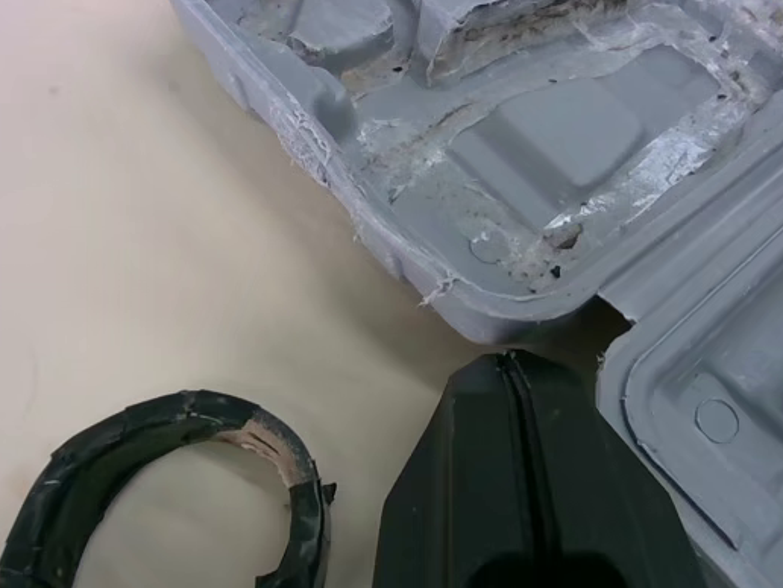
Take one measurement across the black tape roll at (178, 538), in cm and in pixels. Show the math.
Physical size ≈ 4.4 cm
Endpoints: (8, 538), (328, 538)
Size in the image = 328 - 8 = 320 px
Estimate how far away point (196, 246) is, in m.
0.12
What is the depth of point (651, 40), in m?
0.14
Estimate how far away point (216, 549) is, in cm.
9.2
